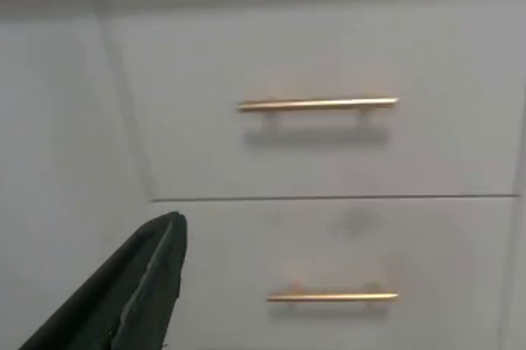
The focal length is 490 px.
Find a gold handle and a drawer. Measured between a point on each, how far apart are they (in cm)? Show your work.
Gold handle: pixel (371, 102), depth: about 45.0 cm
Drawer: pixel (411, 35), depth: about 42.5 cm
Offset in the image plane: about 6.1 cm
Depth offset = 45.0 - 42.5 = 2.5 cm
Distance = sqrt(offset in the image plane^2 + depth offset^2) = sqrt(6.1^2 + 2.5^2) = 6.6 cm
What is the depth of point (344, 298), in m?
0.57
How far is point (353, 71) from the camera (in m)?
0.45
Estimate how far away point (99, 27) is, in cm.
44.6
